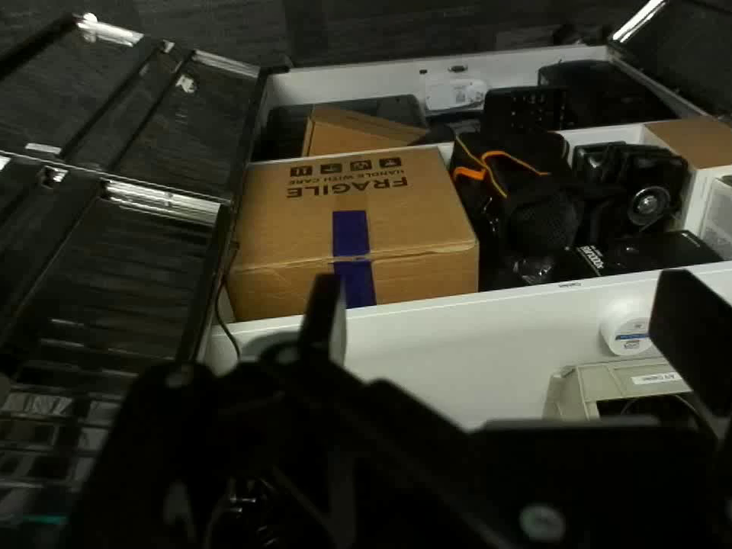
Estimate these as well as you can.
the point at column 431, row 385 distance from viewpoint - 0.719 metres
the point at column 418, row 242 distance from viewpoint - 0.753 metres
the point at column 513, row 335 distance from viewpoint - 0.682 metres
